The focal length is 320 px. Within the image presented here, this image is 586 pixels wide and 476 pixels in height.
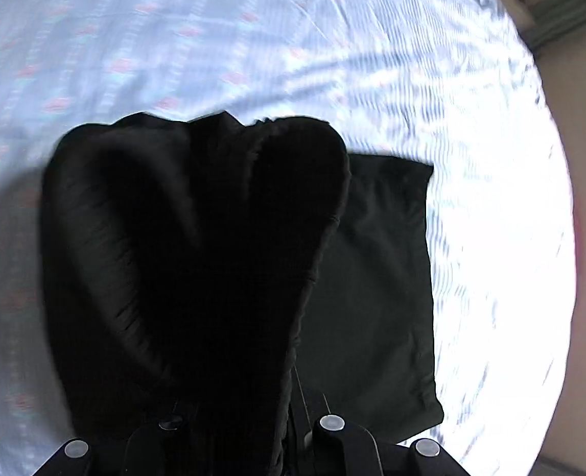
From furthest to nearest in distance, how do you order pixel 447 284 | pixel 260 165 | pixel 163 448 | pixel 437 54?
pixel 437 54, pixel 447 284, pixel 260 165, pixel 163 448

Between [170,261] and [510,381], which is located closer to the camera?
[170,261]

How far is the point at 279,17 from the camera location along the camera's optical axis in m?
0.283

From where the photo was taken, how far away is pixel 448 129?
339 mm

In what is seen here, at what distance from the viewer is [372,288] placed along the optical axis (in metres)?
0.267

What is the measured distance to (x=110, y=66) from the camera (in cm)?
22.0

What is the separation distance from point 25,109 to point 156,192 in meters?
0.218

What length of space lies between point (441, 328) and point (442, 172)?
16.9 cm

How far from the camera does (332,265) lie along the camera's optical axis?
259mm

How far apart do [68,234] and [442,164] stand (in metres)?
0.352

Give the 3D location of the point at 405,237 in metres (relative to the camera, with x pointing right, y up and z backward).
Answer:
(0.106, 0.003, -0.283)

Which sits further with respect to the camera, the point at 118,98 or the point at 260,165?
the point at 118,98

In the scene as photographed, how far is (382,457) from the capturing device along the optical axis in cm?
6.0

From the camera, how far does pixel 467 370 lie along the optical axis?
0.309m

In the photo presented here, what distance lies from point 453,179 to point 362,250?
0.535ft

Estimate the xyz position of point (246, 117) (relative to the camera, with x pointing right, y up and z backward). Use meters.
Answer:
(-0.037, 0.105, -0.255)

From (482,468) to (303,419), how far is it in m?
0.481

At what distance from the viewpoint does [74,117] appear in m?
0.206

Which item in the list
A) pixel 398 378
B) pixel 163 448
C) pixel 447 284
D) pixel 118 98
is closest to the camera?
pixel 163 448

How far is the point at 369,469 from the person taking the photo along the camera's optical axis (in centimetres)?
5.1

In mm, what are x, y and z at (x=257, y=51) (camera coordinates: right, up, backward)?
(-28, 184, -268)

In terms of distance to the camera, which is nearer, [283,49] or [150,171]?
[150,171]

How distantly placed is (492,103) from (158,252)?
0.518 metres
